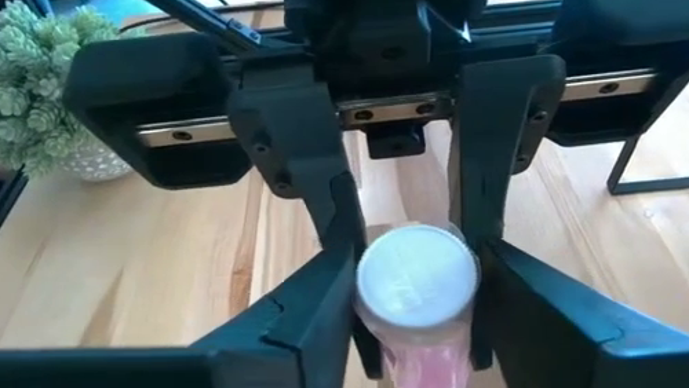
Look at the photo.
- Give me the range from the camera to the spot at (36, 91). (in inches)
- 13.7 in
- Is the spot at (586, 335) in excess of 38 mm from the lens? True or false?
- true
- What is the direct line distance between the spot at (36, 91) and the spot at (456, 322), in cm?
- 37.4 cm
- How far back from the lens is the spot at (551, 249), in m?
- 0.324 m
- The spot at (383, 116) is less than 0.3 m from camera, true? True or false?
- true
